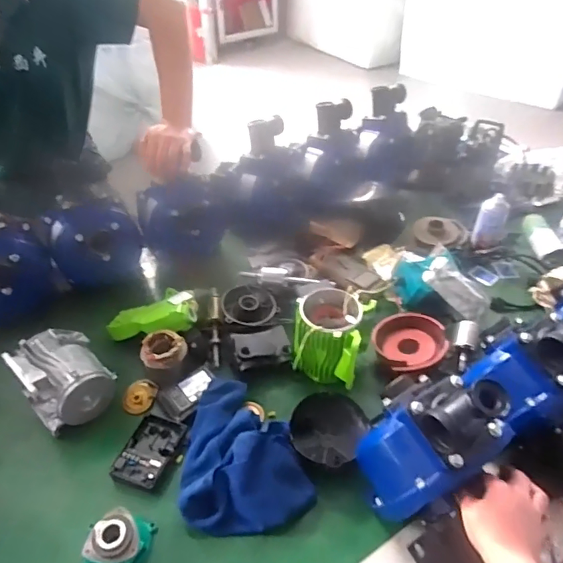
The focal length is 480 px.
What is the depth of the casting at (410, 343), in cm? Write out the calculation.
Edge pixels: (371, 342), (449, 342)
Physical size ≈ 16.5 cm
Apparent size = 449 − 371 = 78 px
Distance from the camera = focal length × physical size / apparent size = 480 × 16.5 / 78 = 101.5 cm
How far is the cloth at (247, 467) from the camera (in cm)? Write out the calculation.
Edge pixels: (236, 380), (236, 535)
Physical size ≈ 27.3 cm
Apparent size = 535 − 380 = 155 px
Distance from the camera = focal length × physical size / apparent size = 480 × 27.3 / 155 = 84.5 cm
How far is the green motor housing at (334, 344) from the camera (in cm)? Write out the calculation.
Edge pixels: (335, 288), (317, 382)
Physical size ≈ 19.2 cm
Apparent size = √((335 − 317)² + (382 − 288)²) = 96 px
Distance from the camera = focal length × physical size / apparent size = 480 × 19.2 / 96 = 96.0 cm
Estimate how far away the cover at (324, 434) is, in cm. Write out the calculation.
Edge pixels: (289, 425), (369, 425)
Physical size ≈ 14.8 cm
Apparent size = 369 − 289 = 80 px
Distance from the camera = focal length × physical size / apparent size = 480 × 14.8 / 80 = 88.8 cm
